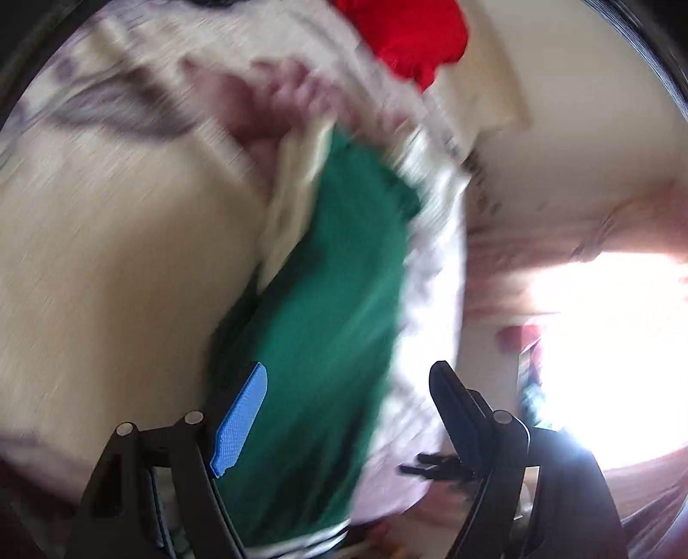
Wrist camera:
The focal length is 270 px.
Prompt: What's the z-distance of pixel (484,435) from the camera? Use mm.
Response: about 66 mm

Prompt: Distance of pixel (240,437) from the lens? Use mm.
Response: about 82 mm

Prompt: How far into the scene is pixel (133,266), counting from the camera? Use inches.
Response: about 6.6 in

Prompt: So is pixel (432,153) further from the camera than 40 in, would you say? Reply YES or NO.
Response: NO

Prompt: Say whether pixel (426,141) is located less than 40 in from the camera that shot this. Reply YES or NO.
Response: YES

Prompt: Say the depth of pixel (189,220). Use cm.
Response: about 21.2 cm

